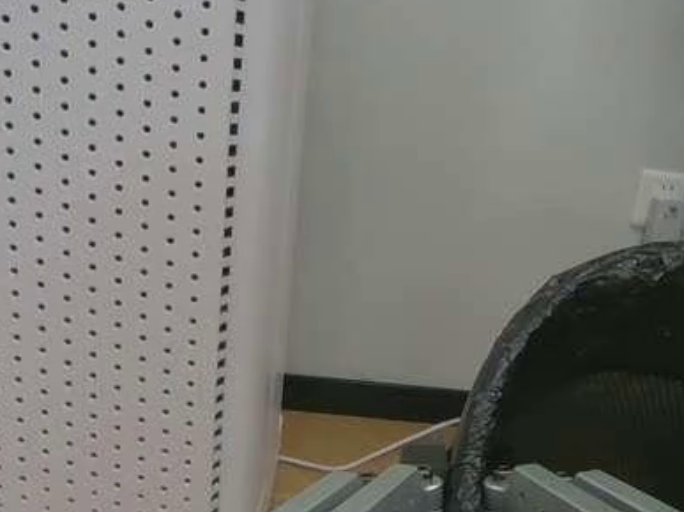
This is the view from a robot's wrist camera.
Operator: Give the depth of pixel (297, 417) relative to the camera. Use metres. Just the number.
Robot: 1.073
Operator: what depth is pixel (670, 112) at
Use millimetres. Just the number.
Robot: 983
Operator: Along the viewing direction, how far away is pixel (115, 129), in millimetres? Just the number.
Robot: 483
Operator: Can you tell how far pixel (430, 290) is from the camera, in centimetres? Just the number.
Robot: 106.2
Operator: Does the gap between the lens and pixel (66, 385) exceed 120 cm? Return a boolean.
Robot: False
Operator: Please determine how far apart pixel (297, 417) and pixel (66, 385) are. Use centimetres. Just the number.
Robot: 58.1
